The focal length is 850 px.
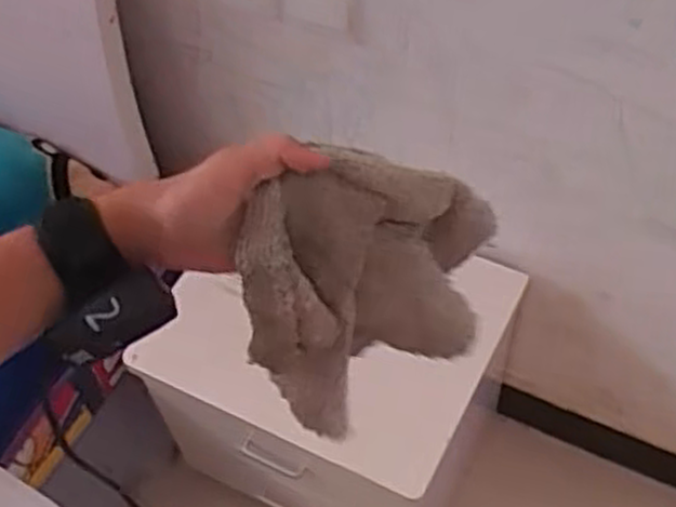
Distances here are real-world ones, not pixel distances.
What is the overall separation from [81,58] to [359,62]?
39.9cm

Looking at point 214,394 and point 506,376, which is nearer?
point 214,394

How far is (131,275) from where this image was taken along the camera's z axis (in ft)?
1.59

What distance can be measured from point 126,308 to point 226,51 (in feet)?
2.63

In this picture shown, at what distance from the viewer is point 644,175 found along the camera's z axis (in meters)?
1.03

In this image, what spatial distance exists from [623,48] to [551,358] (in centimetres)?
64.4

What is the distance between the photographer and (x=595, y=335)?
1.30 metres

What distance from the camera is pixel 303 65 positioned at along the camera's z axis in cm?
115.2

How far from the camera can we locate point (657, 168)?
3.303 ft

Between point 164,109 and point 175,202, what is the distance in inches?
37.81

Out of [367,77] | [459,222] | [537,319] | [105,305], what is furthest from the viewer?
[537,319]

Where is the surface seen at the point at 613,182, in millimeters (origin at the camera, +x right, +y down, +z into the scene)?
(347, -90, 1062)

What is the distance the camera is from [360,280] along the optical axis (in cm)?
52.3

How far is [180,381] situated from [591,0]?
27.81 inches

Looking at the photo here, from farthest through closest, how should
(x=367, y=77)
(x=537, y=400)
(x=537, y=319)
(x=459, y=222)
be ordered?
1. (x=537, y=400)
2. (x=537, y=319)
3. (x=367, y=77)
4. (x=459, y=222)

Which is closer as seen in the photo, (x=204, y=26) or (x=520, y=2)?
(x=520, y=2)

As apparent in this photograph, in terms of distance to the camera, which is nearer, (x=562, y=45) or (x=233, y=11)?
(x=562, y=45)

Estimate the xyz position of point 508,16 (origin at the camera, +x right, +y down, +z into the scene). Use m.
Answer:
(0.190, -0.264, 0.948)

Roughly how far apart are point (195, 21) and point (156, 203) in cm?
77.2

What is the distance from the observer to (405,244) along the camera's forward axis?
1.716ft

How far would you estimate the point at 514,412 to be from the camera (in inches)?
61.90

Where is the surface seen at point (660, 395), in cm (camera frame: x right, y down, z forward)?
(50.9, 22.4, 132.5)

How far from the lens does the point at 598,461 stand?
153.4 cm
